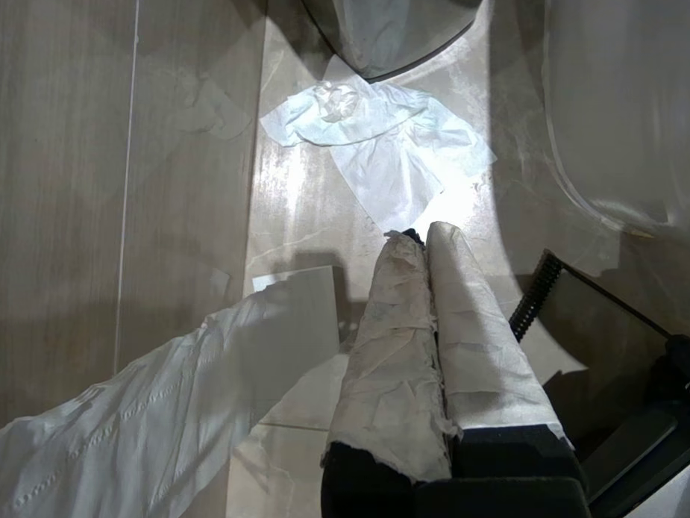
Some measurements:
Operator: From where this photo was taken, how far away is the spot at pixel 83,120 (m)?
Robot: 0.287
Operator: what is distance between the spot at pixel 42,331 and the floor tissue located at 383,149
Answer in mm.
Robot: 423
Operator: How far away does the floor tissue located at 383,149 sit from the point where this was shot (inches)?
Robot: 23.6
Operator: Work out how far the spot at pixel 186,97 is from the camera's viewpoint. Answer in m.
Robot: 0.419
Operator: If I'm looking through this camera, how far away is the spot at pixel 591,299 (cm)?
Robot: 60.5
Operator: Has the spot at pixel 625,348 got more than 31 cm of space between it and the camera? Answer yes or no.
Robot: Yes.
